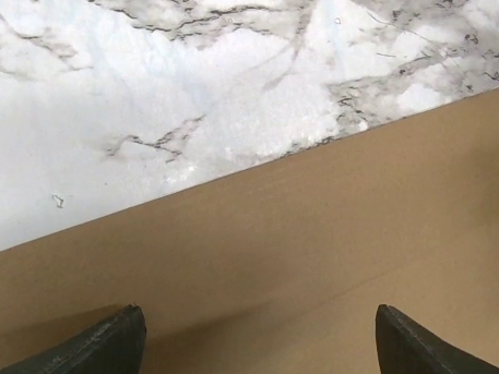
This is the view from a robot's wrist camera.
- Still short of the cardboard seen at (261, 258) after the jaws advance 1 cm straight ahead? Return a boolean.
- True
